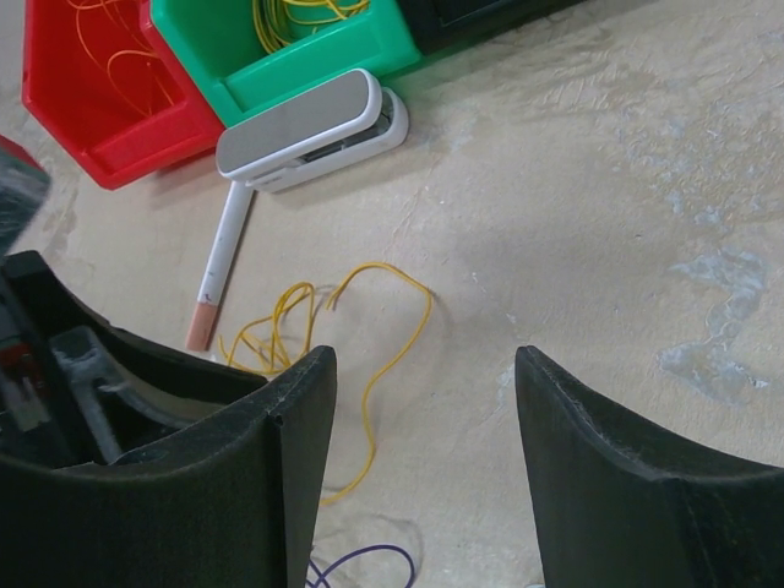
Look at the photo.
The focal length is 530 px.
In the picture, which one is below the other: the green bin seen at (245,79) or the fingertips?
The fingertips appear below the green bin seen at (245,79) in the picture.

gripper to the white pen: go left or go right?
Horizontally, the white pen is offset from the gripper to the left.

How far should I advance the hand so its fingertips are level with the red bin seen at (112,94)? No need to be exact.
The approach-axis offset between the TCP and the red bin seen at (112,94) is 25 cm.

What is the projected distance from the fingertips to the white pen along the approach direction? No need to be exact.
To be level with the white pen, the gripper must still advance 17 cm.

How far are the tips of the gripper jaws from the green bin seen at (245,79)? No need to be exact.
Straight-line range from the fingertips to the green bin seen at (245,79): 21 cm.

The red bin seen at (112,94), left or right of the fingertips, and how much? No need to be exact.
The left-right offset of the red bin seen at (112,94) with respect to the end effector is 21 cm left.

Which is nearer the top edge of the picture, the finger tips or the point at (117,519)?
The finger tips are nearer the top of the picture than the point at (117,519).

